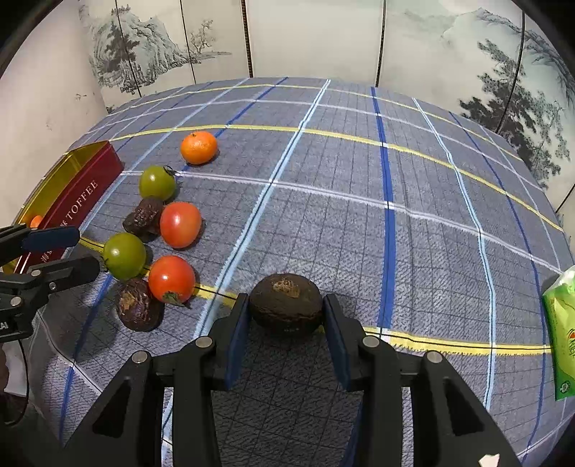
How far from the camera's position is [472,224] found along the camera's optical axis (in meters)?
0.158

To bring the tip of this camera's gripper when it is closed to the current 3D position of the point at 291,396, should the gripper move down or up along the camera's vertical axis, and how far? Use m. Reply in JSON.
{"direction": "down", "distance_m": 0.046}

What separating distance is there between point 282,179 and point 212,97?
1.095 ft

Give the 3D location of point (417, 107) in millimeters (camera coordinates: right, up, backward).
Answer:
(274, 285, -334)

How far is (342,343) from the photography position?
0.261ft

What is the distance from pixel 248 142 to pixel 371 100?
27.1 cm

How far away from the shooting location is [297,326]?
9.6 centimetres

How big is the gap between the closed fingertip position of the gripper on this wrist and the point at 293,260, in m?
0.031

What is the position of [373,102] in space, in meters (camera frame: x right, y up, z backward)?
(0.163, 0.263, -0.324)

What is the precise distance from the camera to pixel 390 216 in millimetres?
165

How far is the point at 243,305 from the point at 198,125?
297mm

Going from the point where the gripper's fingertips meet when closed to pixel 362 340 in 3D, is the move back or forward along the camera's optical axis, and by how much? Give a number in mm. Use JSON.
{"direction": "back", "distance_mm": 51}

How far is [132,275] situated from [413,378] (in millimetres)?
174

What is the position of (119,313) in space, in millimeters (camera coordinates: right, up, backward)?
(-108, -45, -108)

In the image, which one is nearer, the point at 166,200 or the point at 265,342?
the point at 265,342

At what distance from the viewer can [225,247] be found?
6.09 inches

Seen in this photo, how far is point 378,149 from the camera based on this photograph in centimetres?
22.3

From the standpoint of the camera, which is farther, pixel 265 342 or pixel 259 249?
pixel 259 249

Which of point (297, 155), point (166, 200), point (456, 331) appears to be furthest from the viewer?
point (297, 155)

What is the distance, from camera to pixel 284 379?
104 millimetres

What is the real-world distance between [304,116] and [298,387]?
313 millimetres

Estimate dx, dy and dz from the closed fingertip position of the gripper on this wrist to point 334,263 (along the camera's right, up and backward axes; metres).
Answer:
(0.031, 0.024, -0.014)

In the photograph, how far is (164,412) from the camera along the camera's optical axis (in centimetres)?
8.9

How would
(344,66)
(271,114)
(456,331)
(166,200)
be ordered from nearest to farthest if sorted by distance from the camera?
(456,331)
(166,200)
(271,114)
(344,66)

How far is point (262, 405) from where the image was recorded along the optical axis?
0.095 m

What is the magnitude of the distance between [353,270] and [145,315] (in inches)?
5.32
